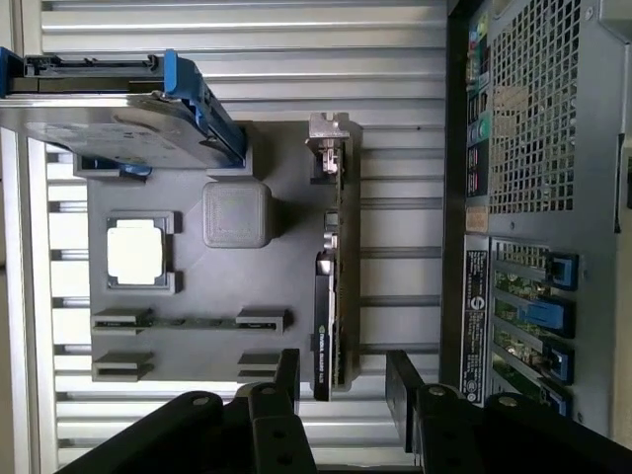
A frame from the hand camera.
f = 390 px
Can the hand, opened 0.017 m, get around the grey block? No
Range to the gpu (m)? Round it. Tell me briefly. 0.24 m from the camera.
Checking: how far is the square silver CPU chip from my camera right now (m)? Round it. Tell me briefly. Approximately 0.29 m.
